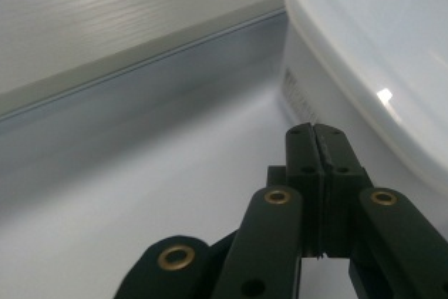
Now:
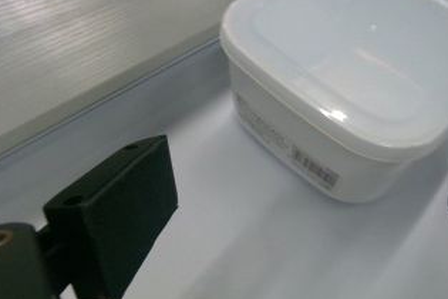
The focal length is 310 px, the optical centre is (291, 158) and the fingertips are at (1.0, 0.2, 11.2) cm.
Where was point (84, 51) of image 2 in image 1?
[119, 5]
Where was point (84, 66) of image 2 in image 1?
[116, 22]
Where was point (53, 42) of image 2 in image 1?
out of view
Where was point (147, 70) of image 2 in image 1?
[187, 40]
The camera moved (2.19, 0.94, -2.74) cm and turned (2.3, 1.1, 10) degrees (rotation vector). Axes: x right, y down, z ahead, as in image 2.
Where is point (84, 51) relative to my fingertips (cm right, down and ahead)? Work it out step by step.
Match in image 1: (119, 5)
Lens distortion: small
Corrected for the turn = (119, 5) rotated by (-2.3, -1.1, -10) degrees = (91, 51)
Disparity in x = 91 - 84 = 7 px, too small to triangulate
Estimated depth: about 18.5 cm
Right of the camera = (x - centre x) * depth / focal length = (84 - 291) * 18.5 / 310 = -12.4 cm
Down from the camera = (y - centre y) * depth / focal length = (51 - 158) * 18.5 / 310 = -6.4 cm
From the fingertips = (right, down, depth) - fingertips = (-12.4, -6.4, 18.5) - (1.0, 0.2, 11.2) = (-13.4, -6.6, 7.3) cm
Between the fingers? no
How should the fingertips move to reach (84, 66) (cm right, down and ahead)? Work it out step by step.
Match in image 1: (116, 22)
Lens distortion: small
Corrected for the turn = (116, 22) rotated by (-2.3, -1.1, -10) degrees = (91, 68)
Disparity in x = 91 - 84 = 7 px, too small to triangulate
Estimated depth: about 17.8 cm
Right of the camera: about -12.0 cm
Down from the camera: about -5.4 cm
From the fingertips = (right, down, depth) - fingertips = (-12.0, -5.4, 17.8) - (1.0, 0.2, 11.2) = (-13.0, -5.6, 6.6) cm
Between the fingers? no
